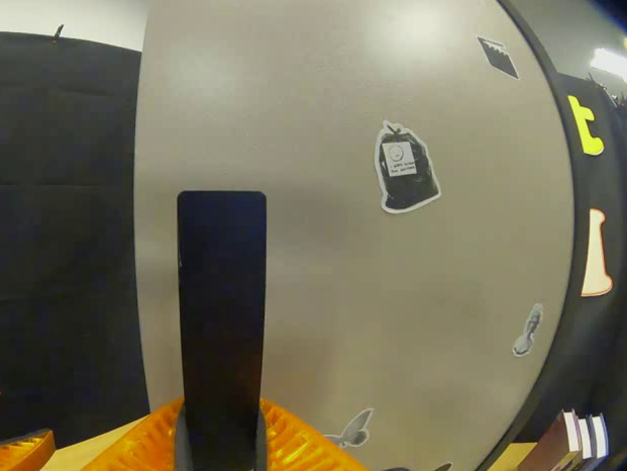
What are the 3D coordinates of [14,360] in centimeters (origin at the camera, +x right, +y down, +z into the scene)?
(-46.2, 22.9, 30.7)

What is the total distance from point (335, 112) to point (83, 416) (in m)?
0.69

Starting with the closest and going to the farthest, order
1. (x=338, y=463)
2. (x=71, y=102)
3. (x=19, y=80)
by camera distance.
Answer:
(x=338, y=463)
(x=19, y=80)
(x=71, y=102)

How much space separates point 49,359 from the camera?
0.37 metres

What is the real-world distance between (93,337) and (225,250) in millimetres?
546

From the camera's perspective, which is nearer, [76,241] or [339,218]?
[339,218]

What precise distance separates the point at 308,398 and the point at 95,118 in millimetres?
633

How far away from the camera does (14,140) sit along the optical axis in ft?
1.08

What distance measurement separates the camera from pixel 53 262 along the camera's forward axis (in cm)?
40.4

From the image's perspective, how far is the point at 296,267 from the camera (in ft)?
0.53

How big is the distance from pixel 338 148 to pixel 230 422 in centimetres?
16.1

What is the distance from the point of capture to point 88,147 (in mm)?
471

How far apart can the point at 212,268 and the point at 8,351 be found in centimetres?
50.6

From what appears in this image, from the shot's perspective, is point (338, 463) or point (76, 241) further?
point (76, 241)

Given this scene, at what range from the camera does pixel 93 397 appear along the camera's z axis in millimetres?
437

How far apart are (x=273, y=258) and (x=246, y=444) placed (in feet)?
0.34

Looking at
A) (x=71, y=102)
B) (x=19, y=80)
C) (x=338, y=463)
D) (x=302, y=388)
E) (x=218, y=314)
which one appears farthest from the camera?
(x=71, y=102)

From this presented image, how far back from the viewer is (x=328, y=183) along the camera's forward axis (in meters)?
0.17

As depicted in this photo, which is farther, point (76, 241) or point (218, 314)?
point (76, 241)

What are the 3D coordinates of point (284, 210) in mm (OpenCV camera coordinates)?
(-14, -14, 162)

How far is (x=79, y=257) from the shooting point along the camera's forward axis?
45.5cm

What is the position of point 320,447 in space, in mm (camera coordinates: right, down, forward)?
(9, 83, 92)

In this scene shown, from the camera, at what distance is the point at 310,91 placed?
16.7cm
